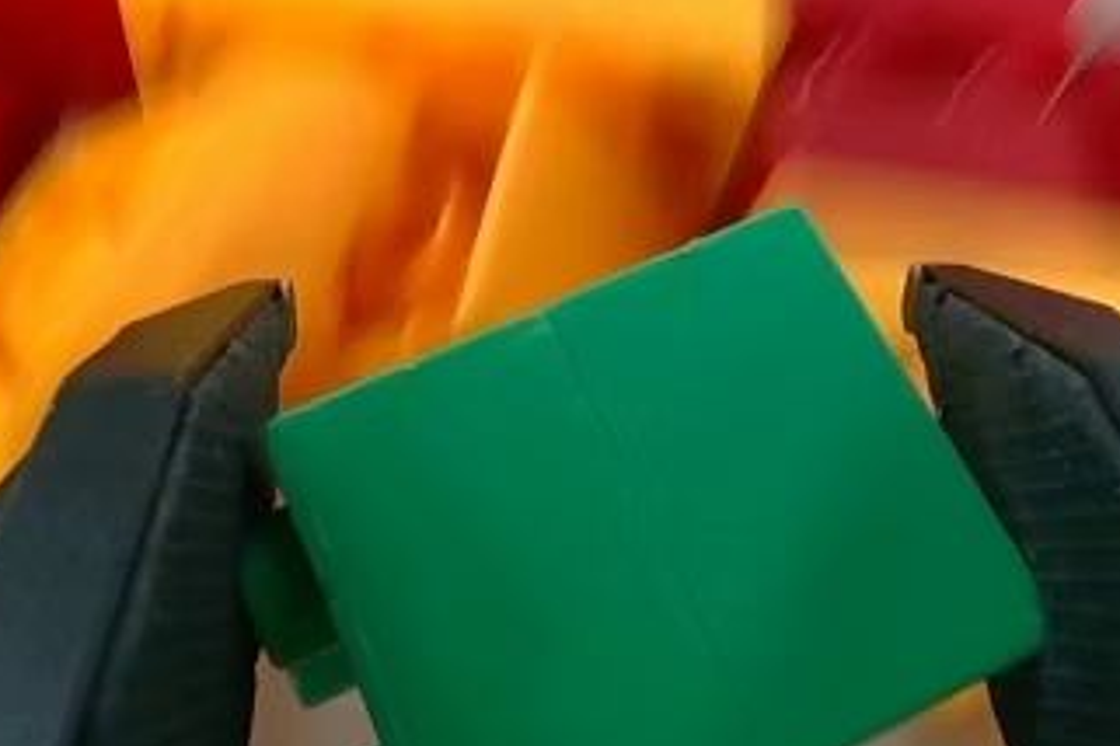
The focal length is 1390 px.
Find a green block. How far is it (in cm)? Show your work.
Location: (629, 562)
Opposite edges: (365, 693), (929, 411)
Span in the image = sqrt((929 - 365)^2 + (693 - 411)^2) = 631 px
Physical span ≈ 3.7 cm
Distance from the camera = focal length * physical span / span in the image = 1390 * 3.7 / 631 = 8.2 cm
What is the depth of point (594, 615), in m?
0.078
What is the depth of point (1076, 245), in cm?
12.5
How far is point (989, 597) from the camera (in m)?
0.079
